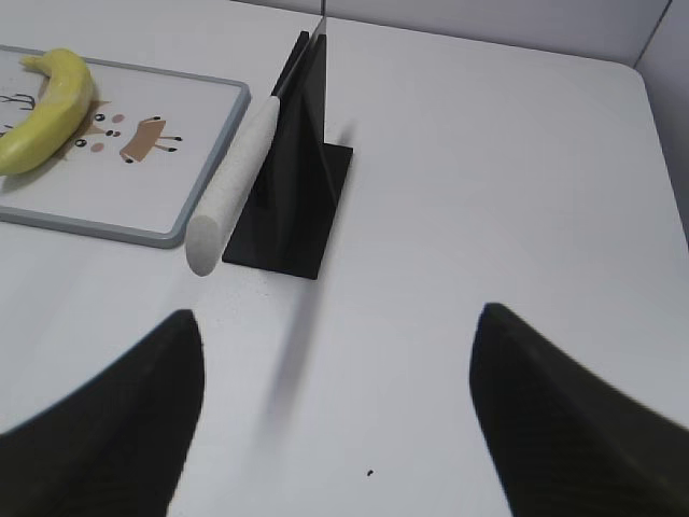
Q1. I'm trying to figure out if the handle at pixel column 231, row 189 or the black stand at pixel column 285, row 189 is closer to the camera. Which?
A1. The nearer one is the handle.

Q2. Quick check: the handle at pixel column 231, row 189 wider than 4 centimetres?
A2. no

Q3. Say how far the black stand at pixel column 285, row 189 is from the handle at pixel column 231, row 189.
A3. Straight line: 11.4 centimetres.

